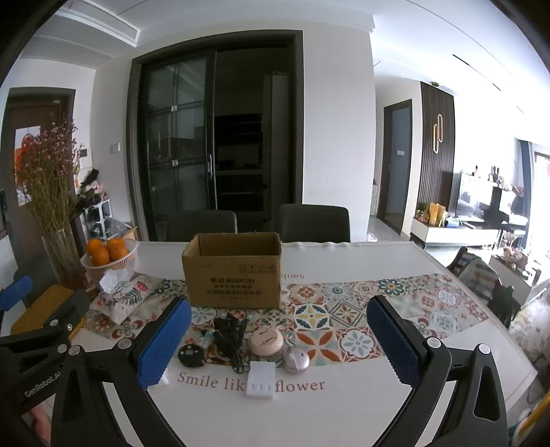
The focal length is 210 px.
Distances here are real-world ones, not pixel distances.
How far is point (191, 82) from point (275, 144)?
97.4 cm

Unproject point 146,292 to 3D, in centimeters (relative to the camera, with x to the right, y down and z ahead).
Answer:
(-37.5, 15.8, 50.4)

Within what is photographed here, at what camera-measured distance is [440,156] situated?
84.14 inches

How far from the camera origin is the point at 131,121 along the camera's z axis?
135.5 centimetres

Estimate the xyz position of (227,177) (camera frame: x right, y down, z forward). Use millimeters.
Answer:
(-845, -971, 3337)

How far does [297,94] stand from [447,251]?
106.34 inches

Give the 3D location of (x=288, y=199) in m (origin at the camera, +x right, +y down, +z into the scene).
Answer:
(0.092, -0.335, 1.876)

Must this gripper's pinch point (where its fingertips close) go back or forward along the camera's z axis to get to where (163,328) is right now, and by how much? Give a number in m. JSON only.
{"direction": "back", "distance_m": 0.051}

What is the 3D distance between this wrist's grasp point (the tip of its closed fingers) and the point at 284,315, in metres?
0.396

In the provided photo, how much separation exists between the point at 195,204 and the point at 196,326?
1532 millimetres

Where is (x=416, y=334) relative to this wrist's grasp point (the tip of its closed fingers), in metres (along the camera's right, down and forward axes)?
(0.058, 0.005, -0.060)

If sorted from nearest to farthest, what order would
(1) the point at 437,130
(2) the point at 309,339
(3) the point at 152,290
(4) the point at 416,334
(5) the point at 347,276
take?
(4) the point at 416,334
(2) the point at 309,339
(3) the point at 152,290
(5) the point at 347,276
(1) the point at 437,130

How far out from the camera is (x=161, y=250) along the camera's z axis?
2.638ft

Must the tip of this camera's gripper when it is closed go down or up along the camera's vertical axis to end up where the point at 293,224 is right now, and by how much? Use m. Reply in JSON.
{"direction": "up", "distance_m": 0.099}

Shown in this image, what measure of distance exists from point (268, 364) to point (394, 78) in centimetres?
360.0

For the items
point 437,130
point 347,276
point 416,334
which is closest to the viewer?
point 416,334

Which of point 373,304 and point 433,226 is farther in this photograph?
point 433,226

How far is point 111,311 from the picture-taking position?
38.6cm

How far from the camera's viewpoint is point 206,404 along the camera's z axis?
0.869 ft

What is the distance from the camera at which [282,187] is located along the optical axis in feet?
6.041

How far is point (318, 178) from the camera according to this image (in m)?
1.598

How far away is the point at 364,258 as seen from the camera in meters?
0.761

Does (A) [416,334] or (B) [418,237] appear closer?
(A) [416,334]

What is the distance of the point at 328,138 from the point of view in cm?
147.6

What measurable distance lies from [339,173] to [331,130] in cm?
35.0

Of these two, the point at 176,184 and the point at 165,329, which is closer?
the point at 165,329

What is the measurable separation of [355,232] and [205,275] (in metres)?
1.576
